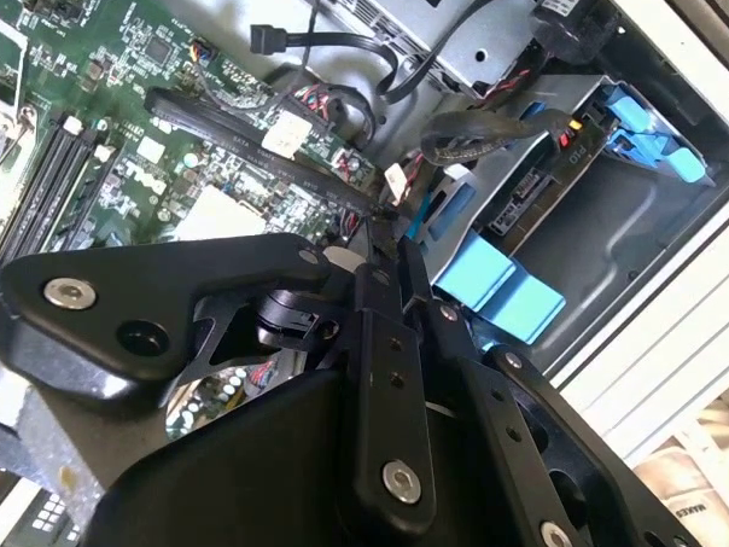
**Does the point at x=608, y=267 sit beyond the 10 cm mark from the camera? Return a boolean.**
True

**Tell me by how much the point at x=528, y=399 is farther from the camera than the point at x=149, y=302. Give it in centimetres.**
Approximately 3.0 cm

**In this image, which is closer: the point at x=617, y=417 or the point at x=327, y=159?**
The point at x=327, y=159

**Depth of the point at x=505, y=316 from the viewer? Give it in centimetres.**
Approximately 20.4 cm

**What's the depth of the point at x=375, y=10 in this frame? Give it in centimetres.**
Approximately 21.1 cm

